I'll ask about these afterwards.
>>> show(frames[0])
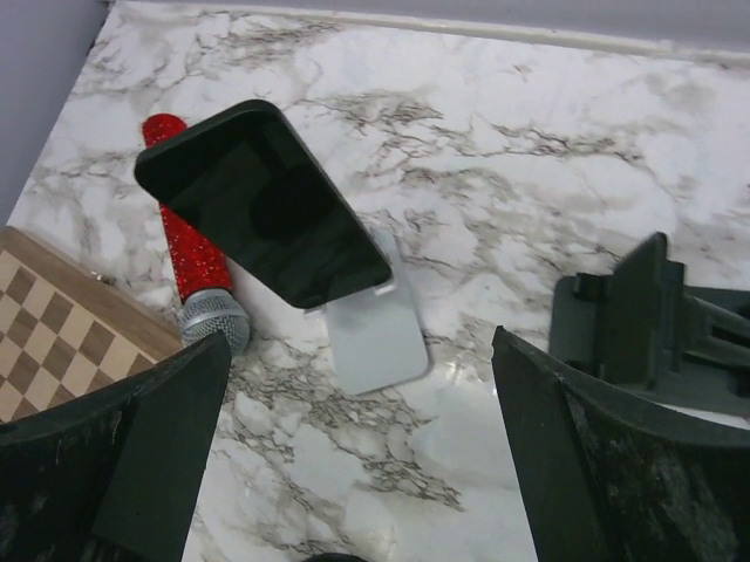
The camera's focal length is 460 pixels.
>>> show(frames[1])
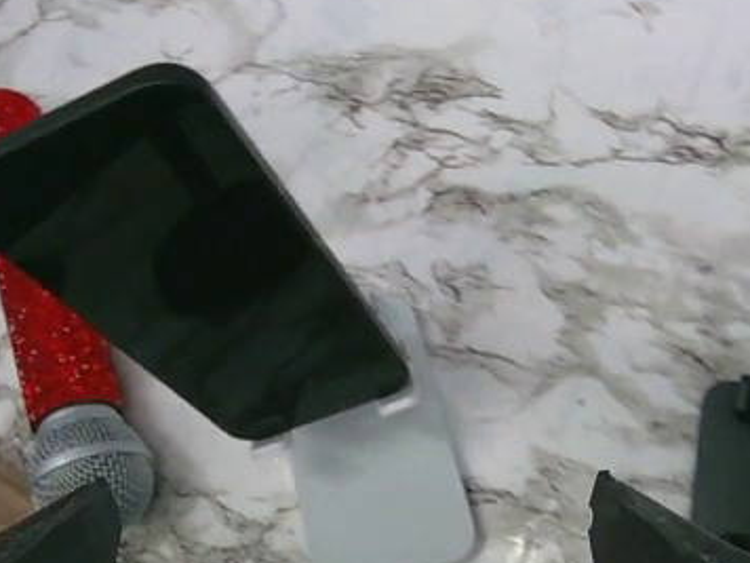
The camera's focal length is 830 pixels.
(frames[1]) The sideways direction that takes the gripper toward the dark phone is left.
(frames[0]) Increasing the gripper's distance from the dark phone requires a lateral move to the right.
